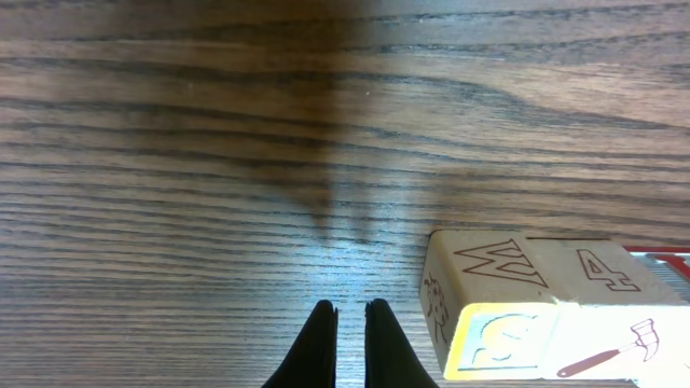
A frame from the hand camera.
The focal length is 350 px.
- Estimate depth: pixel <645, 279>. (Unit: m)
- It's about 0.095 metres away.
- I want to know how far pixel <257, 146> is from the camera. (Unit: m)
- Maybe 0.092 metres.
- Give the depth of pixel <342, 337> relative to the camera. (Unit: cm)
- Maybe 12.9 centimetres.
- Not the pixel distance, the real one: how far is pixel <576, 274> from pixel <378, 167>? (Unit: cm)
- Approximately 6.2 centimetres.
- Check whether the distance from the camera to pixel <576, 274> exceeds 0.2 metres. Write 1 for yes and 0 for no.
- 0
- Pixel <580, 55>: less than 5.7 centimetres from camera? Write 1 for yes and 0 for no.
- 0
